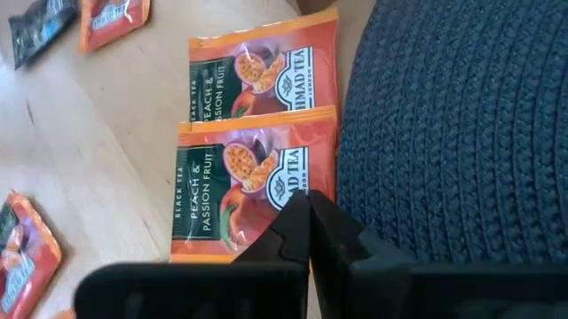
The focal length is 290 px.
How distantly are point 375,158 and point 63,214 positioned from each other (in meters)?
0.188

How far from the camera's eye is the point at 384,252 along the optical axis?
6.3 centimetres

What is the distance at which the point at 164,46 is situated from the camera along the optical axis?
0.577ft

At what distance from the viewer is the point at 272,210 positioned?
0.117 meters

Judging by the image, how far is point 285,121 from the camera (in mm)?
123

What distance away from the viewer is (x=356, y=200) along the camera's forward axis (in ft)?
0.352

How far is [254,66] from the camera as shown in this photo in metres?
0.135

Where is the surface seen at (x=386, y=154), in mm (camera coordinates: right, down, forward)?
(38, -1, 107)

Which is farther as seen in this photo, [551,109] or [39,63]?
[39,63]

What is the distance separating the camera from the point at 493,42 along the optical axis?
0.330 ft

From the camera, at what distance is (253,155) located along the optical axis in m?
0.126

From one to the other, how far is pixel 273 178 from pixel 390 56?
68 mm

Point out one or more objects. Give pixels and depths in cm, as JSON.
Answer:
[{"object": "disc", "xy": [461, 115], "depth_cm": 9.9}]

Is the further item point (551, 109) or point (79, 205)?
point (79, 205)

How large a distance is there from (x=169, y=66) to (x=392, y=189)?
0.462ft

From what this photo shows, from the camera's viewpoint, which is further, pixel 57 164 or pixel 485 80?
pixel 57 164

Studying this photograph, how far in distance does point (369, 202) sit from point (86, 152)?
0.576ft

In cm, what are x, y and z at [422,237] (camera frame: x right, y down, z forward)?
(4.7, 2.7, 9.6)
